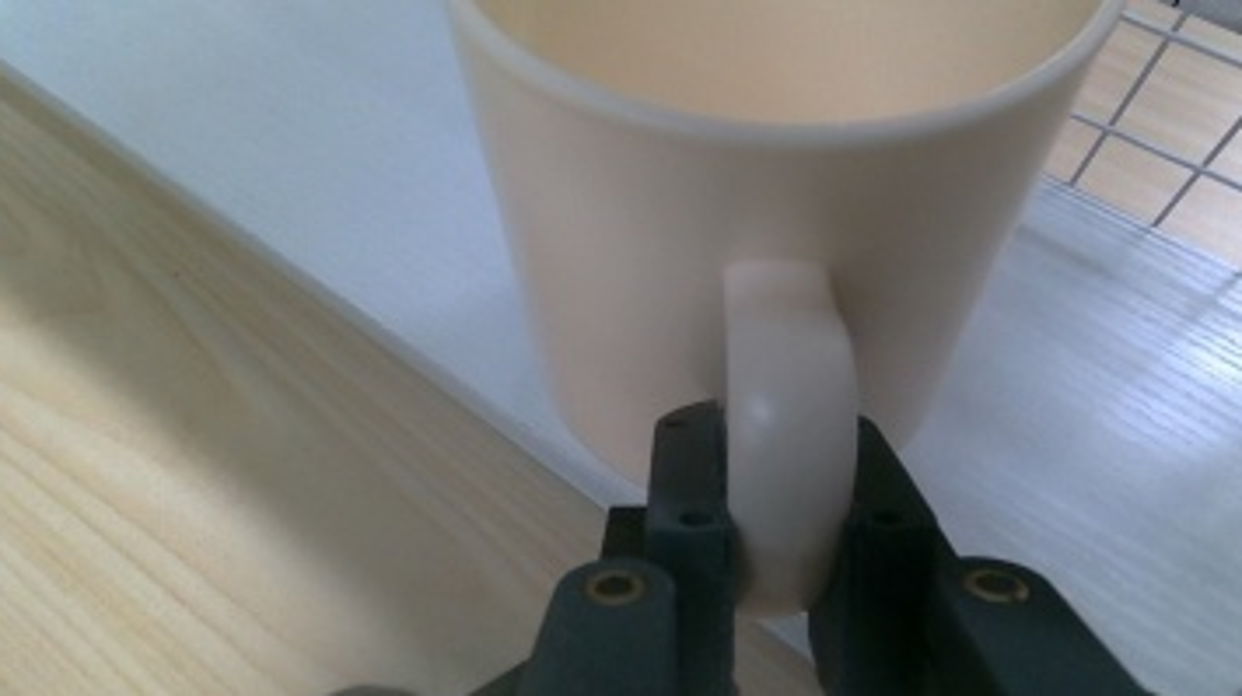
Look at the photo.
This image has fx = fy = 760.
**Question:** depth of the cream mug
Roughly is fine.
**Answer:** 3 in

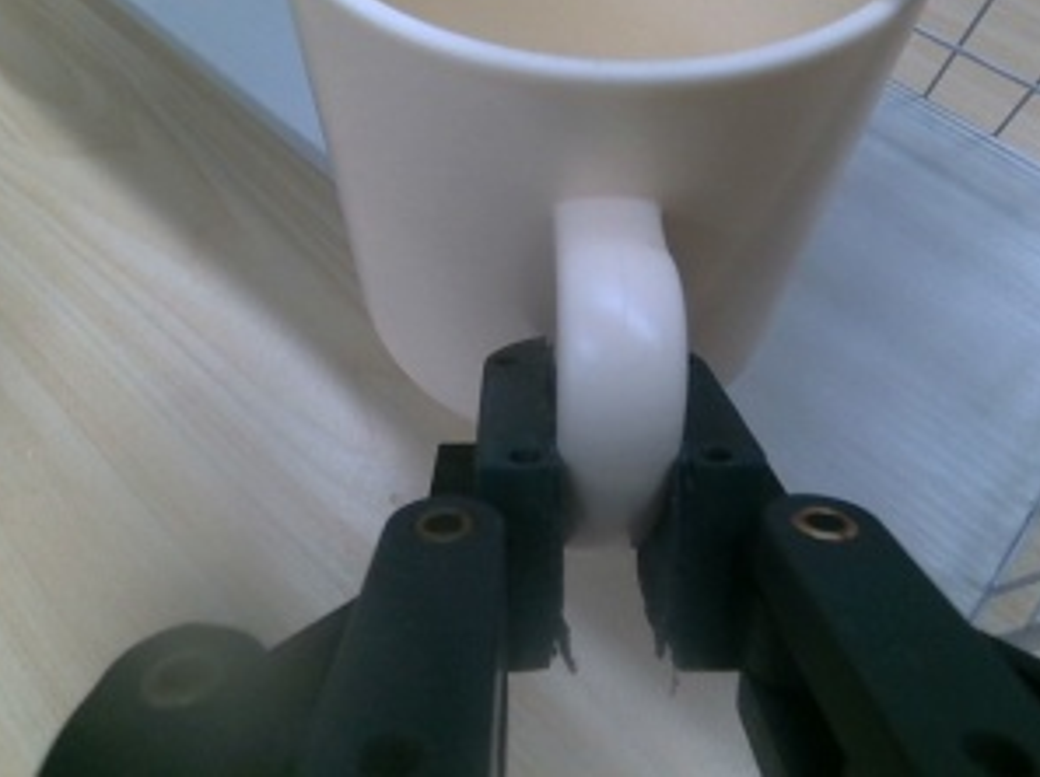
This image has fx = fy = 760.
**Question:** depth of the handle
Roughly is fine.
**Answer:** 3 in

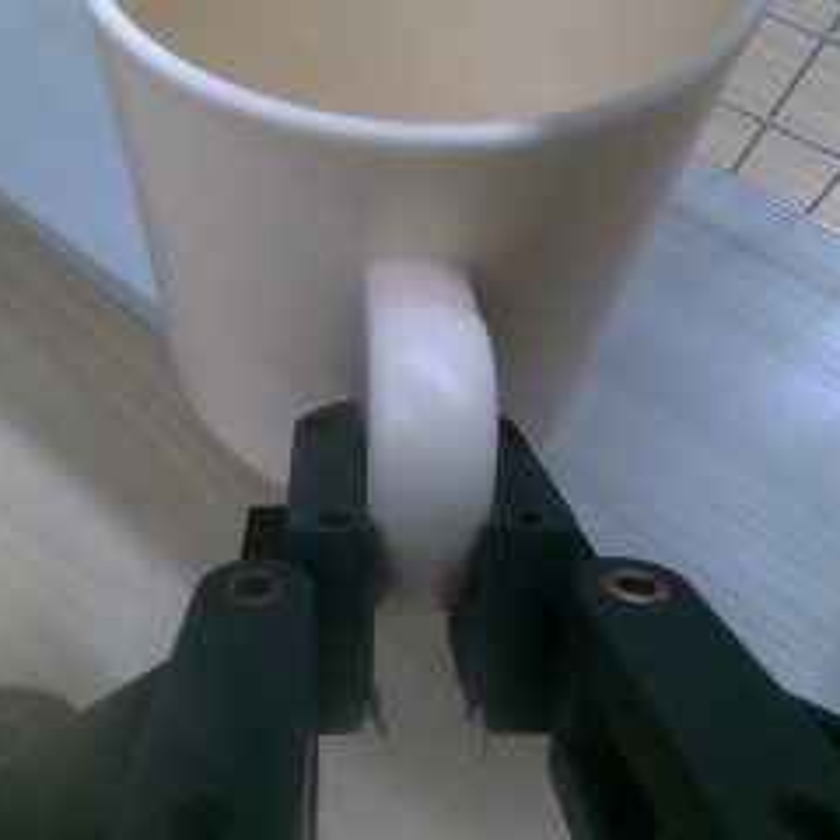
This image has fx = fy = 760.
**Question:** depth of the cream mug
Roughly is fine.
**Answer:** 3 in

